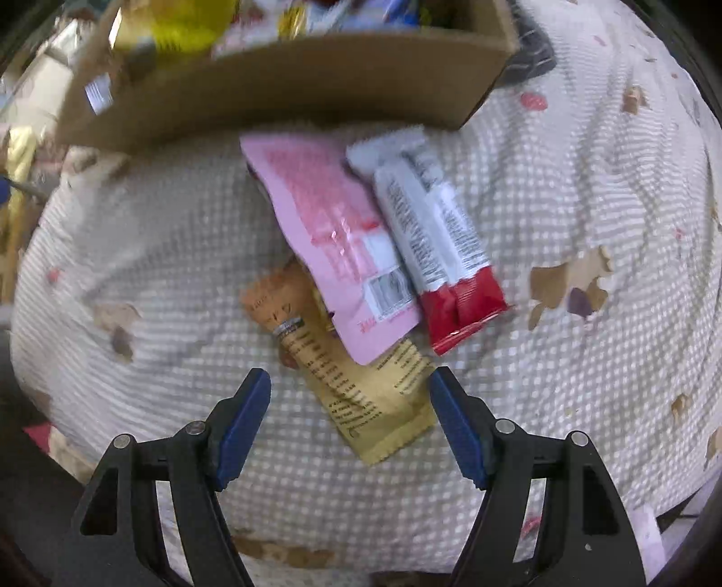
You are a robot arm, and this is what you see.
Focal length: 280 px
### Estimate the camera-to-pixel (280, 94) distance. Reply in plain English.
The depth is 10.6 cm.

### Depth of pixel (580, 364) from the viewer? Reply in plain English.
10.2 cm, roughly.

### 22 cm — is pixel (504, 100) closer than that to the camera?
yes

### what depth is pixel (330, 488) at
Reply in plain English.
It's roughly 11.4 cm from the lens.

